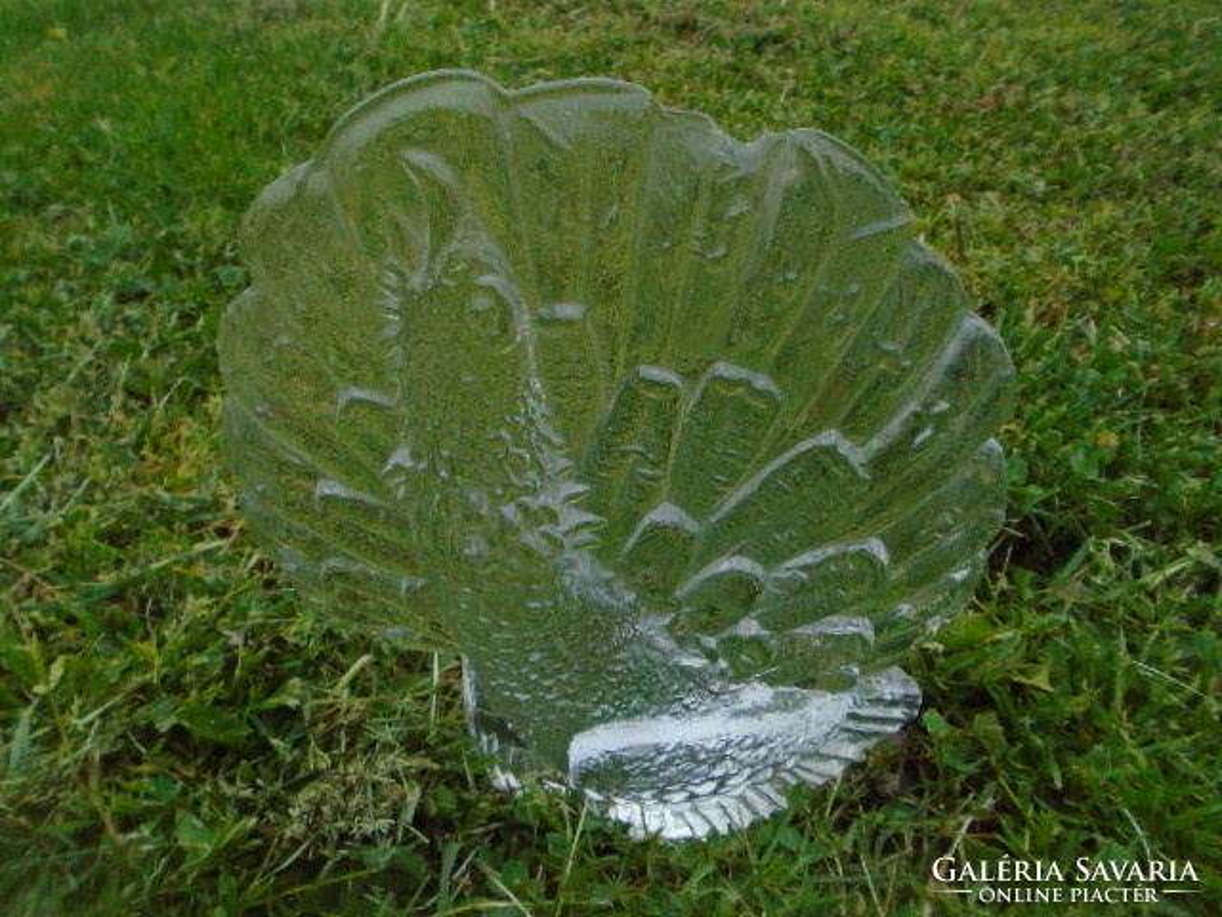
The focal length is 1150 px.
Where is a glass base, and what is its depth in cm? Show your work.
Pixel: (709, 751)
Edges: (495, 778), (915, 713)
Size in pixels = √((915 - 495)² + (778 - 713)²) = 425 px
Actual size ≈ 10.5 cm
Distance from the camera = focal length · actual size / size in pixels = 1150 · 10.5 / 425 = 28.4 cm
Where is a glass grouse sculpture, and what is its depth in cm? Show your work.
Pixel: (617, 432)
Edges: (268, 186), (921, 639)
Size in pixels = √((921 - 268)² + (639 - 186)²) = 795 px
Actual size ≈ 16.4 cm
Distance from the camera = focal length · actual size / size in pixels = 1150 · 16.4 / 795 = 23.7 cm
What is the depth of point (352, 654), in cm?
34.0
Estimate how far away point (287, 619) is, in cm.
34.8
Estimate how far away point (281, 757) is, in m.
0.31
